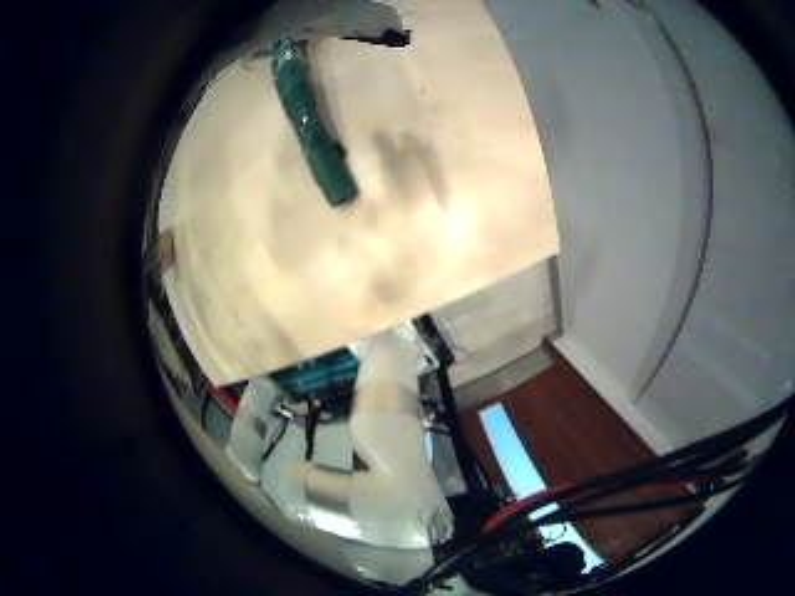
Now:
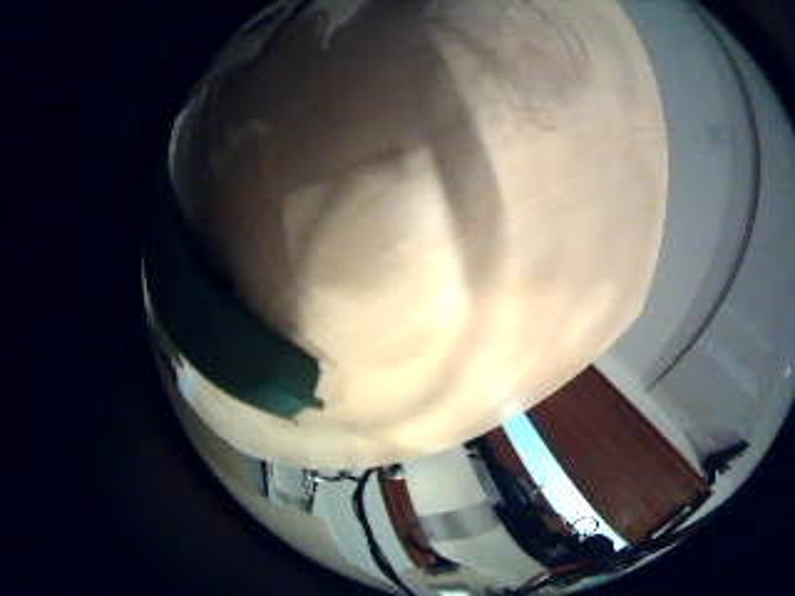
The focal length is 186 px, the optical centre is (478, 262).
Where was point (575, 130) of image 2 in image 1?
[450, 128]
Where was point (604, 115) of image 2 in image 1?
[468, 121]
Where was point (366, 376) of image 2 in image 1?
[372, 201]
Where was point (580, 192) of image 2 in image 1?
[454, 147]
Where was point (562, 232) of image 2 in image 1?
[447, 160]
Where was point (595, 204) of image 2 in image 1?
[463, 152]
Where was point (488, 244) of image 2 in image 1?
[419, 159]
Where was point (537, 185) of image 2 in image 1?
[435, 144]
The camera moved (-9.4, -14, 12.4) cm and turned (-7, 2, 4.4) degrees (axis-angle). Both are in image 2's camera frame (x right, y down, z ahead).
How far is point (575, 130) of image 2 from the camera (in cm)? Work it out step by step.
Match in image 1: (450, 128)
Lens distortion: too large to triangulate
Depth ≈ 5.8 cm
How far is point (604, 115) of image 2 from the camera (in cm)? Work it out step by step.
Match in image 1: (468, 121)
Lens distortion: too large to triangulate
Depth ≈ 6.0 cm
